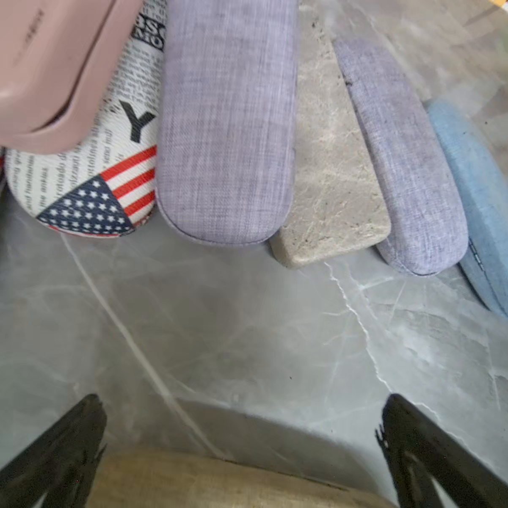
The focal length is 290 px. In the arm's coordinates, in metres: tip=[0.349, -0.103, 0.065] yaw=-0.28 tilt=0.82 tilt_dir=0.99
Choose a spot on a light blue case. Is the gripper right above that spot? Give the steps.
Light blue case: pixel (492, 220)
Going straight down, the gripper lands at: (210, 389)
Gap right in the image ~ 0.175 m
Gap up in the image ~ 0.091 m
Image right, in the arm's axes = (cos(yaw), sin(yaw)) = (cos(-0.28), sin(-0.28)) = (0.961, -0.276)
Image up, in the arm's axes = (-sin(yaw), cos(yaw)) = (0.276, 0.961)
Move = gap right * image right + gap up * image up = 0.175 * (0.961, -0.276) + 0.091 * (0.276, 0.961) = (0.193, 0.039) m
Target = tip + move = (0.349, -0.103) + (0.193, 0.039) = (0.542, -0.064) m
Length of the move = sqrt(0.193**2 + 0.039**2) = 0.197 m
Lined up (within 0.02 m)? 0.197 >= 0.02, so no
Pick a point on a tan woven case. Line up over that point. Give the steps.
Tan woven case: pixel (211, 481)
Going straight down, the gripper lands at: (210, 389)
Gap right in the image ~ -0.004 m
Gap up in the image ~ -0.028 m
Image right, in the arm's axes = (cos(yaw), sin(yaw)) = (cos(-0.28), sin(-0.28)) = (0.961, -0.276)
Image up, in the arm's axes = (-sin(yaw), cos(yaw)) = (0.276, 0.961)
Move = gap right * image right + gap up * image up = -0.004 * (0.961, -0.276) + (-0.028) * (0.276, 0.961) = (-0.012, -0.026) m
Target = tip + move = (0.349, -0.103) + (-0.012, -0.026) = (0.337, -0.129) m
Length of the move = sqrt((-0.012)**2 + (-0.026)**2) = 0.029 m
Lined up to begin with (within 0.02 m)? 0.029 >= 0.02, so no
